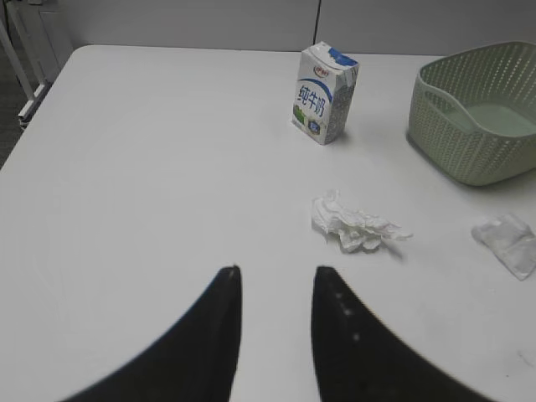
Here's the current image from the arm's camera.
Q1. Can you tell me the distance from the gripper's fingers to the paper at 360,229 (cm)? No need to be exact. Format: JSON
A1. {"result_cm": 29}

